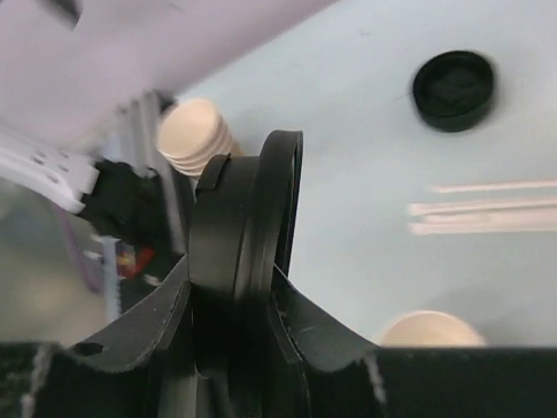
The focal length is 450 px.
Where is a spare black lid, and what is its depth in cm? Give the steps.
Pixel: (454, 90)
Edge pixels: (454, 51), (454, 132)
Apparent span = 132 - 51 = 81 px
Real span ≈ 9.5 cm
Distance from the camera = focal length · real span / apparent span = 450 · 9.5 / 81 = 52.8 cm
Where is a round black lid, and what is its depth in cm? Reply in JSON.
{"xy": [249, 218], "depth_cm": 11.0}
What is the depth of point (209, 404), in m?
0.518
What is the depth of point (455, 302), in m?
0.446
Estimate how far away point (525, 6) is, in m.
0.561
